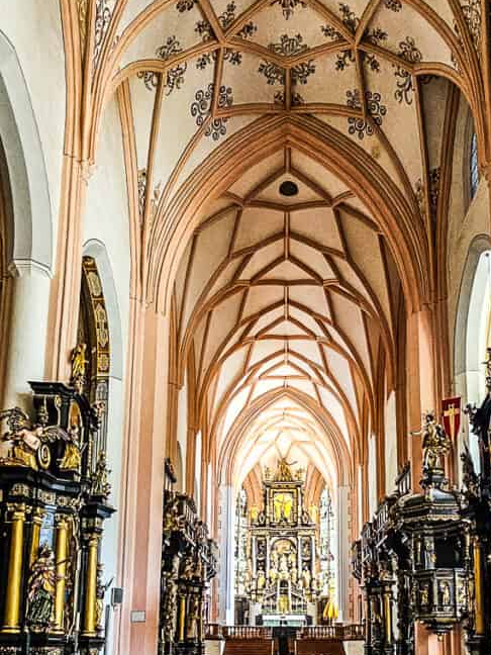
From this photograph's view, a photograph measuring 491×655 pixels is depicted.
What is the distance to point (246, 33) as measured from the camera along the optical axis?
60.2 feet

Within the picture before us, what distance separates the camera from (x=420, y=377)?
61.1ft

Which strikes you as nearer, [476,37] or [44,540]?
[44,540]

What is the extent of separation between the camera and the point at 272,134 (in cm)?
2044

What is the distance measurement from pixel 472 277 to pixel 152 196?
21.7 feet

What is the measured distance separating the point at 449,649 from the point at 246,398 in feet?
73.6

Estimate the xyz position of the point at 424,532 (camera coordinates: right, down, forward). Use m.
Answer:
(3.26, 3.72, 16.71)

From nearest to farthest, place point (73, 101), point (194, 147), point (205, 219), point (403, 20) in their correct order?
point (73, 101), point (403, 20), point (194, 147), point (205, 219)

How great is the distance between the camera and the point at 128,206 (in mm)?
18403

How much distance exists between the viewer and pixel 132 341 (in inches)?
719

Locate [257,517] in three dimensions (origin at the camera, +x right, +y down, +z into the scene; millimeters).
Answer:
(617, 10117, 49507)

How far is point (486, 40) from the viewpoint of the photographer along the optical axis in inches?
555

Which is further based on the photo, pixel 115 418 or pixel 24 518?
pixel 115 418

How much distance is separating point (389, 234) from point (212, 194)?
12.6 ft

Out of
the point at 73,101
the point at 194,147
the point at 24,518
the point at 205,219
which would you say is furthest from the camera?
the point at 205,219

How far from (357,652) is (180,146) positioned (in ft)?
54.9

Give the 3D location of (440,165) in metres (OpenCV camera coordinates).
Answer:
(3.83, -3.17, 18.32)

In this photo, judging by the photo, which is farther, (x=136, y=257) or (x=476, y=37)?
(x=136, y=257)

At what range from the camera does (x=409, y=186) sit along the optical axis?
19207 millimetres

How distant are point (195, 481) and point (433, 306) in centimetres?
1381

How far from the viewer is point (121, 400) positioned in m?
17.7

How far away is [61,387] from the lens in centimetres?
1207

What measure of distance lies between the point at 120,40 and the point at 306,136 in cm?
610
